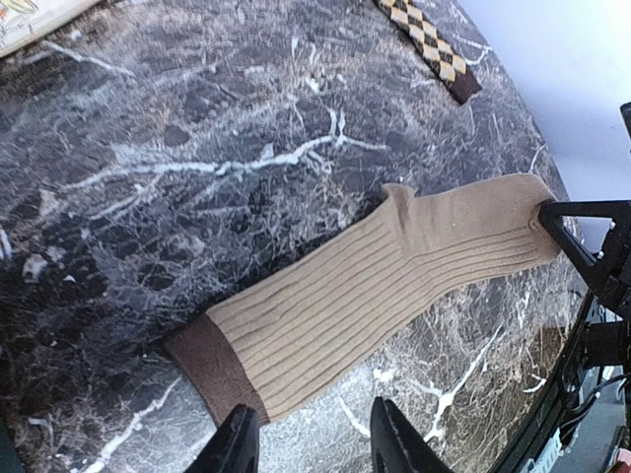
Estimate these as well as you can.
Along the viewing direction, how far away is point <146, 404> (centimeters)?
approx. 14.9 centimeters
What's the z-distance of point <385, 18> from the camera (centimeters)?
approx. 31.2 centimeters
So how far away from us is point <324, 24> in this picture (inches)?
approx. 10.5 inches
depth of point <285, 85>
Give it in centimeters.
approx. 23.0 centimeters
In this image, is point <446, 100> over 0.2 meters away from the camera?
yes
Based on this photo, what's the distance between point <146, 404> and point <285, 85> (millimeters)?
approx. 225 millimeters
